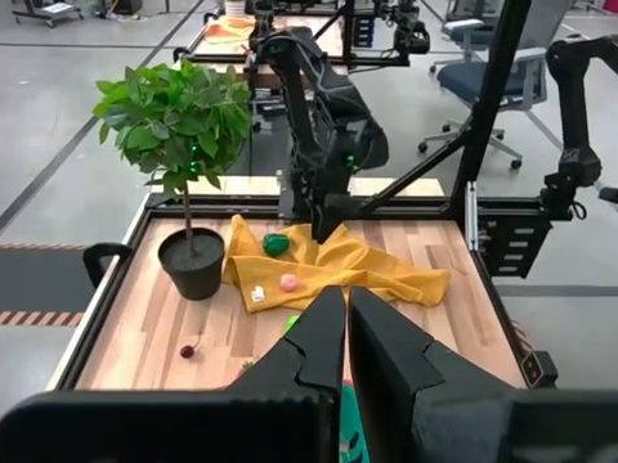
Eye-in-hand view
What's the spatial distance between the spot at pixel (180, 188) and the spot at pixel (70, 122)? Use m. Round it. 3.3 m.
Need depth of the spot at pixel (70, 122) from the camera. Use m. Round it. 3.3 m.
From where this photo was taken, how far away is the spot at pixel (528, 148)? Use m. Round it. 3.1 m.
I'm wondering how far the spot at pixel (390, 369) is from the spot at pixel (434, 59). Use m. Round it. 4.9 m.
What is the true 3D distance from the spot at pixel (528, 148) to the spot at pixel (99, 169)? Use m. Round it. 3.1 m.
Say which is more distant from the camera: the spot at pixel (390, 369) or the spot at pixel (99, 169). The spot at pixel (99, 169).
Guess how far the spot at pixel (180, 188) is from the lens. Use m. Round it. 0.6 m.
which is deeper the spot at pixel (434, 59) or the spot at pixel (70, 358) The spot at pixel (434, 59).
